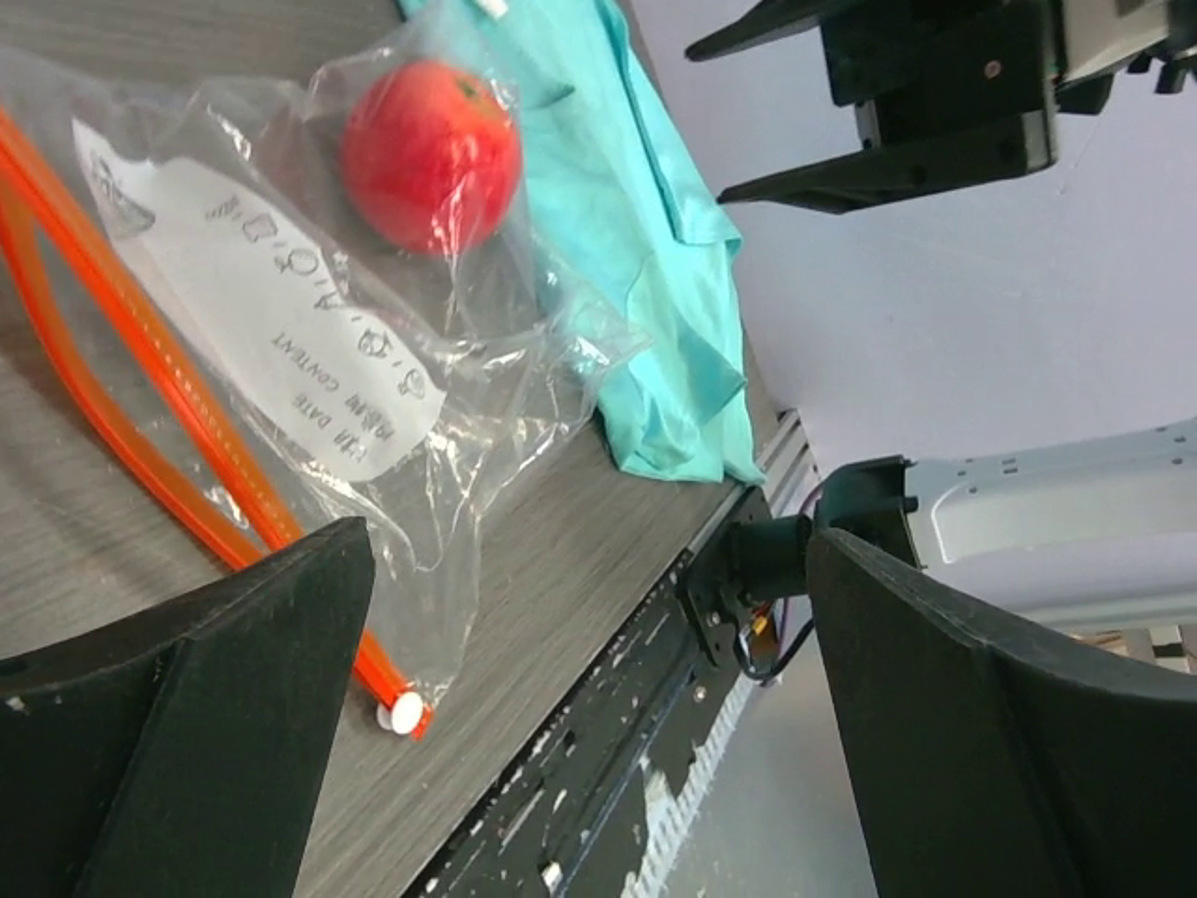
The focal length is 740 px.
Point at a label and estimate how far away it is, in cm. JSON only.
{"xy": [230, 270], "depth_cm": 22.1}
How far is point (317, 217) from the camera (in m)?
0.315
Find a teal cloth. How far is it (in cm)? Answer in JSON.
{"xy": [621, 204], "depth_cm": 55.1}
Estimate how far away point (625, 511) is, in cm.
48.3
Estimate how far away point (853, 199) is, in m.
0.329
